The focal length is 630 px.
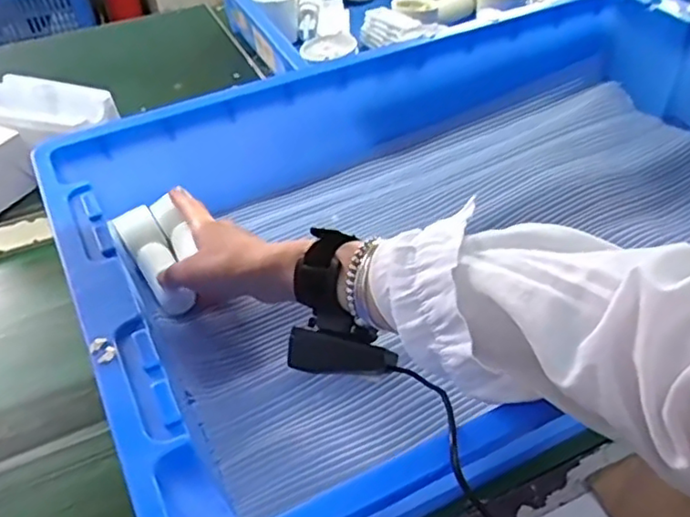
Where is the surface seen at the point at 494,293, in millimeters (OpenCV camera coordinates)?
(73, 18, 300)

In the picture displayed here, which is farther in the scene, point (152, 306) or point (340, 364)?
point (152, 306)

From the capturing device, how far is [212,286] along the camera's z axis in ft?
1.480

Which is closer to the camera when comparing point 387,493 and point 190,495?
point 387,493

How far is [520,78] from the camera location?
0.685m

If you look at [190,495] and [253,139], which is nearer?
[190,495]

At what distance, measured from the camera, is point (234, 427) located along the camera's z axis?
1.402ft

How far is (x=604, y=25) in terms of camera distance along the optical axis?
2.289ft

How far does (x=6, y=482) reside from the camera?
1.387ft

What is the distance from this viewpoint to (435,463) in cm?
29.8

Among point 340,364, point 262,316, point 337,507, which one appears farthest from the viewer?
point 262,316

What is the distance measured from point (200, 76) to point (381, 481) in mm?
649

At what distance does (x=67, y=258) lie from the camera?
42.7 cm

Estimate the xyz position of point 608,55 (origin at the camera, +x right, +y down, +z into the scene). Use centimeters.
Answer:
(29.2, -22.1, 70.4)

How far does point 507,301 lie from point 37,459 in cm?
34.5

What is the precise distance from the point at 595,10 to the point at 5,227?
64.6cm

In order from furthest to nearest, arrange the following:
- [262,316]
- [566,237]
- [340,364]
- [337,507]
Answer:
[262,316] > [340,364] > [566,237] > [337,507]

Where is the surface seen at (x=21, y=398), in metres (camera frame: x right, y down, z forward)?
(-0.241, 0.106, 0.470)

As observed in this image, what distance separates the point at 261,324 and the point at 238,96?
210mm

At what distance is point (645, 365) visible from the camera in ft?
0.815

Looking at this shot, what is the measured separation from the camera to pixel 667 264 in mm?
282

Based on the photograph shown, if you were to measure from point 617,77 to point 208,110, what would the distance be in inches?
17.66

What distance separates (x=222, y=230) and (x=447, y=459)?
10.29 inches
